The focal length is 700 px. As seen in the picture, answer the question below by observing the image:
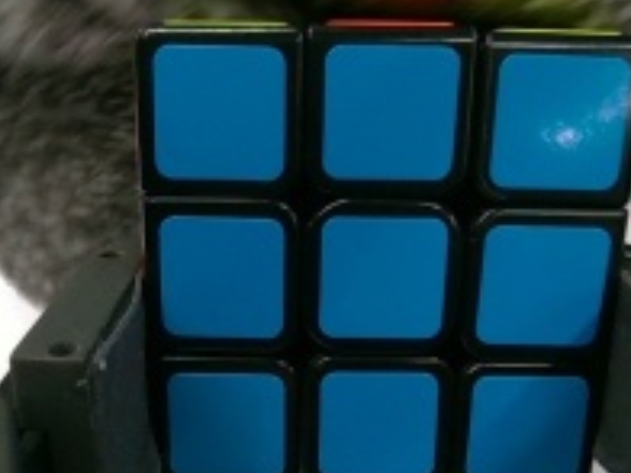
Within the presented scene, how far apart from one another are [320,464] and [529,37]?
58 mm

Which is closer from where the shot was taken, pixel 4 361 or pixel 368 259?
pixel 368 259

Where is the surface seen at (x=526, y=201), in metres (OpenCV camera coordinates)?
(0.025, -0.004, 0.083)

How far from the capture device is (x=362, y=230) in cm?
8.3

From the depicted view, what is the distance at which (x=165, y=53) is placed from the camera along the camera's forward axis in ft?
0.26

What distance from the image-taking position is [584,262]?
8.4 centimetres

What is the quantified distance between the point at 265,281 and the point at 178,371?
16 mm

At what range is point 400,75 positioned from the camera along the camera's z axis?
0.08 m

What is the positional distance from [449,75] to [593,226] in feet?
0.08

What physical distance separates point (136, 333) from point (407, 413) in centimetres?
3.5

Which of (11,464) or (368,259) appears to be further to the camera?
(368,259)

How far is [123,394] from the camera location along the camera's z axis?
7.7 cm

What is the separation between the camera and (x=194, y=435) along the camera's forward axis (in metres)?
0.09

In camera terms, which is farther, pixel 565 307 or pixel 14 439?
pixel 565 307

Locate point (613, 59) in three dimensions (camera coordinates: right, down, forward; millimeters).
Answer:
(33, -19, 79)

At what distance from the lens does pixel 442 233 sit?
83 mm

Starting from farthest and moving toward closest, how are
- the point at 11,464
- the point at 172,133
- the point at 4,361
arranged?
the point at 4,361 → the point at 172,133 → the point at 11,464

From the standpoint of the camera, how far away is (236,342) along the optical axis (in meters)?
0.09

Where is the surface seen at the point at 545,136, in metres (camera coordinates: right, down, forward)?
(0.026, -0.011, 0.081)

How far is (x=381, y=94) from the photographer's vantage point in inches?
3.12

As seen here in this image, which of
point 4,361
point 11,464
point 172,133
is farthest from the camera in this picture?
point 4,361
